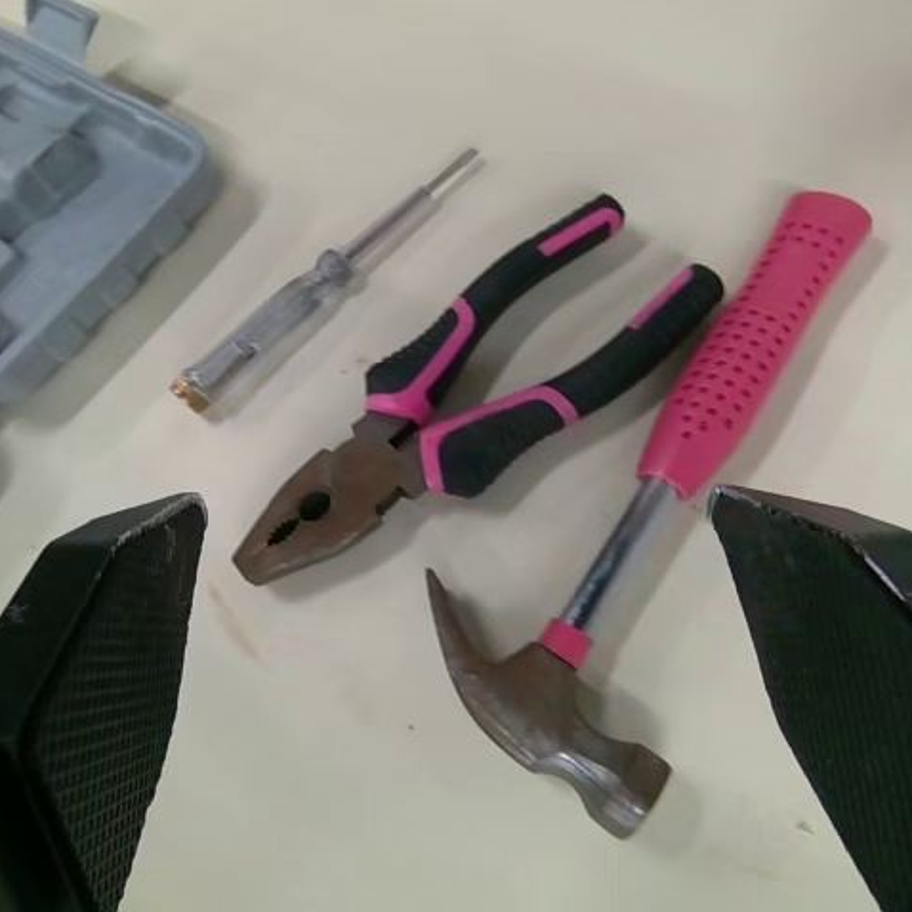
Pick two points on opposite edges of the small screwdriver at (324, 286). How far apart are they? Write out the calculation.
True span ~ 12.7 cm
Endpoints: (187, 403), (478, 156)
Apparent span = sqrt((478 - 187)**2 + (403 - 156)**2) = 382 px
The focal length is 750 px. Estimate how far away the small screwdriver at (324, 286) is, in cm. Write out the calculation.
Distance = focal length * true span / apparent span = 750 * 12.7 / 382 = 24.9 cm
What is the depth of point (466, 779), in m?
0.178
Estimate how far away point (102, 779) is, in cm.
6.7
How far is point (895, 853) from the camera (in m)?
0.067
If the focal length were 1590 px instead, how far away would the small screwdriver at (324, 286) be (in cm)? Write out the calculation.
Distance = focal length * true span / apparent span = 1590 * 12.7 / 382 = 52.9 cm
